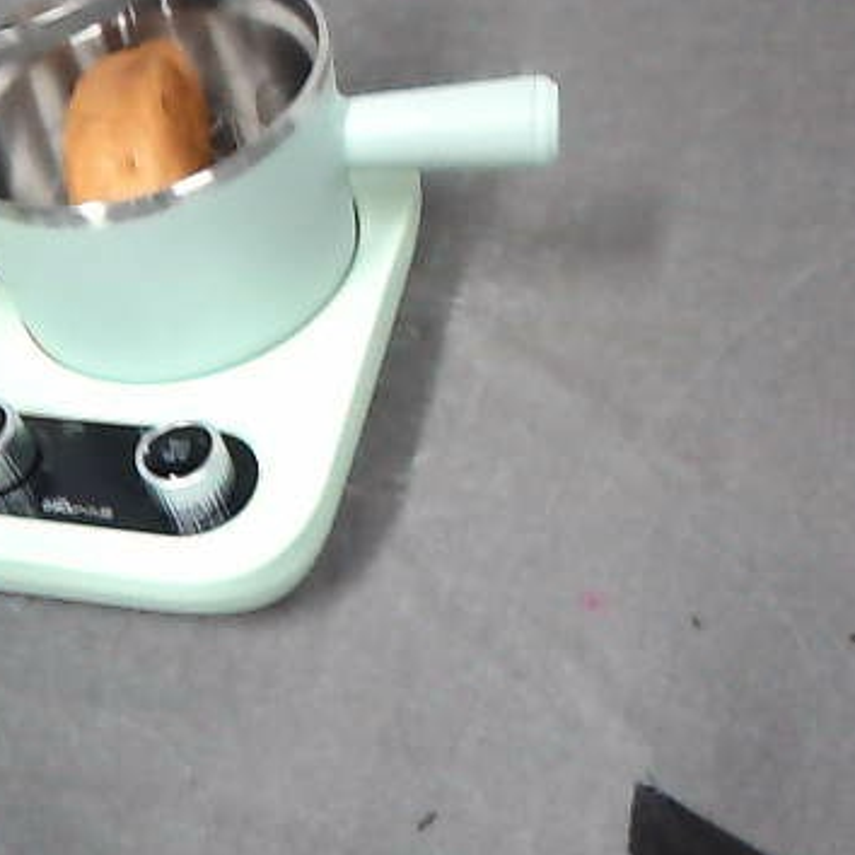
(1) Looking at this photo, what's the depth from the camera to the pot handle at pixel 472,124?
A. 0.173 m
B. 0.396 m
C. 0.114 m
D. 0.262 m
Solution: B.
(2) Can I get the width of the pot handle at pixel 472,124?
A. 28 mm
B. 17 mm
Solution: A.
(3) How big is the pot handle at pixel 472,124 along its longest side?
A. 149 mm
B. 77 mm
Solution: B.
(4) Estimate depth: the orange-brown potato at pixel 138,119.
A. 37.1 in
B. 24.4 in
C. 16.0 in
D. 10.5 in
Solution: C.
